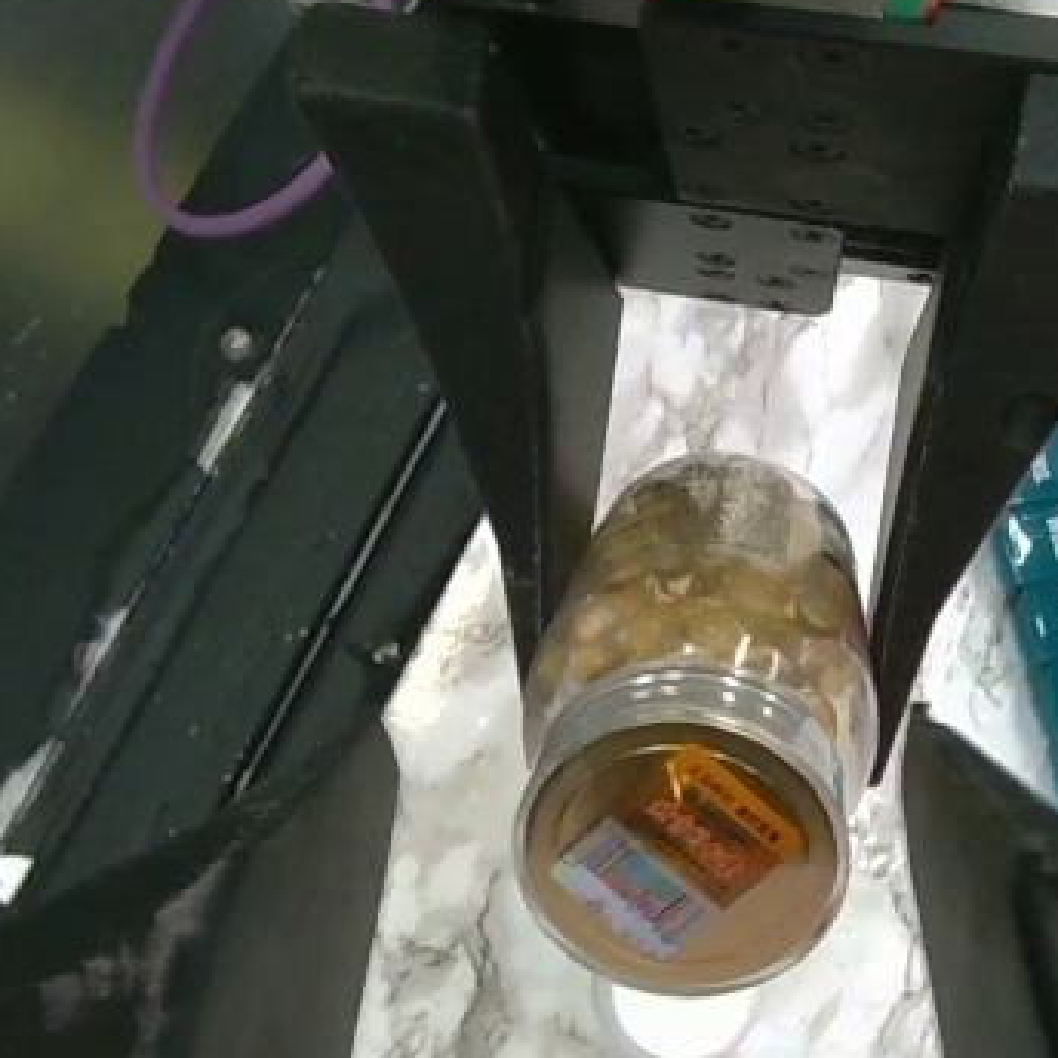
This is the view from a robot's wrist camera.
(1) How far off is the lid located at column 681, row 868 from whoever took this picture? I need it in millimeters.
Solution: 142mm.
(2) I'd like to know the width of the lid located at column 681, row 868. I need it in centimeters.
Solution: 3.8cm.
